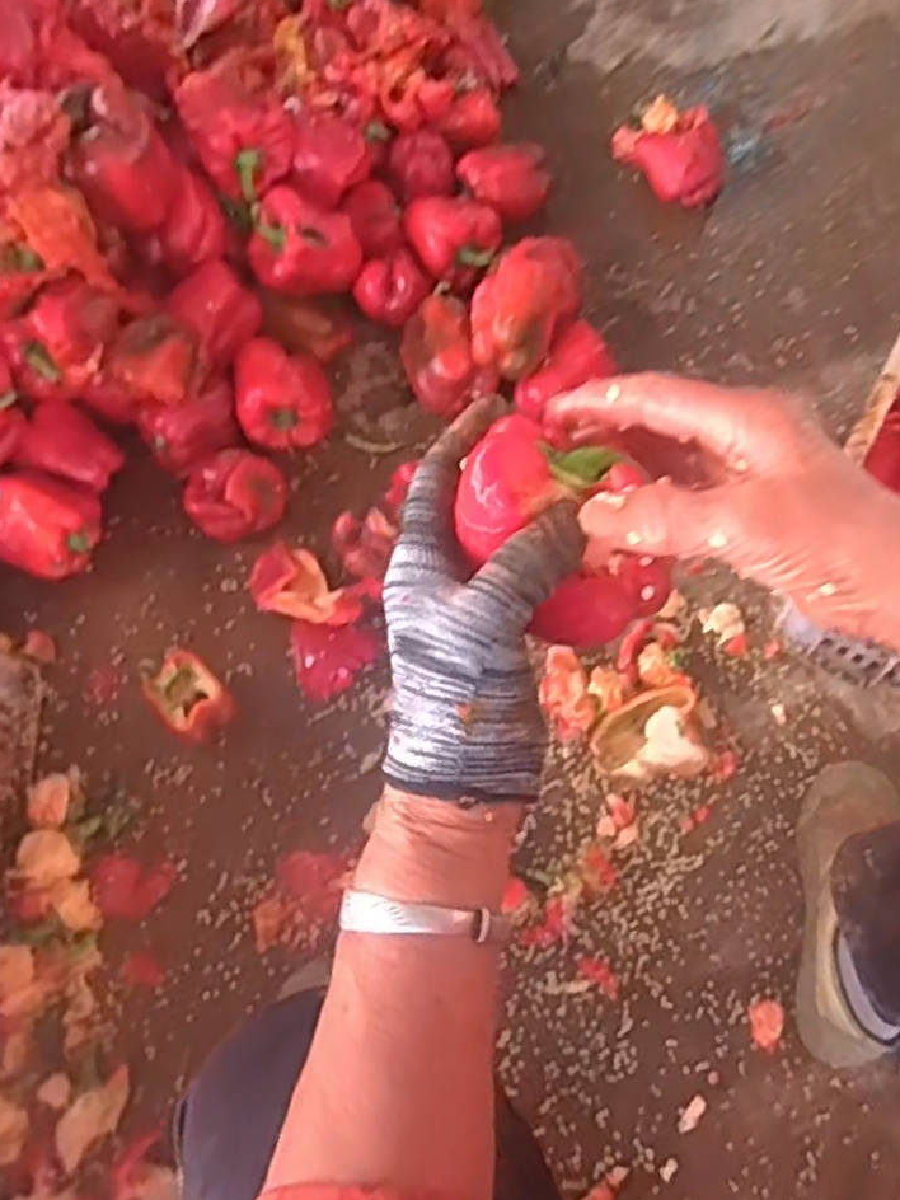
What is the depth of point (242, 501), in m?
0.90
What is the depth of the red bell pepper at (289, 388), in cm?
97.5
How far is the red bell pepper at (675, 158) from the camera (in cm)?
113.5
